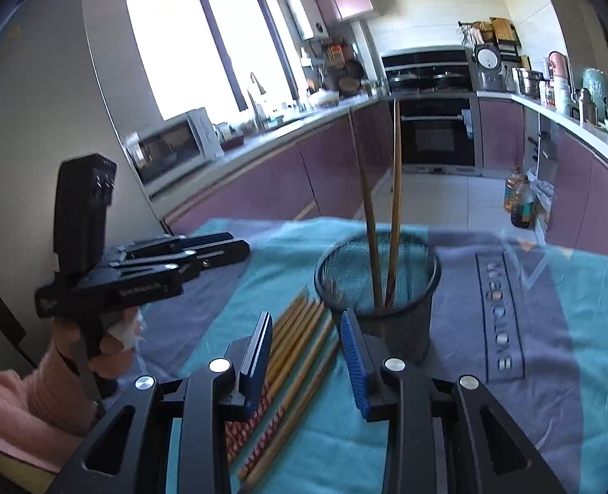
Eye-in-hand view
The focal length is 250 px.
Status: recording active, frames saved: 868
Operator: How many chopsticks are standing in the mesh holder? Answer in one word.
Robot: Two
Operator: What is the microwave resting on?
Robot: The kitchen counter
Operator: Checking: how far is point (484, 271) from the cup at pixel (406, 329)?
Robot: 6.7 inches
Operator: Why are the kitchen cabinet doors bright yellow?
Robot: The cabinet doors aren't yellow; they are purple.
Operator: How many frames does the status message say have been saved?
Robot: The status message says 868 frames have been saved.
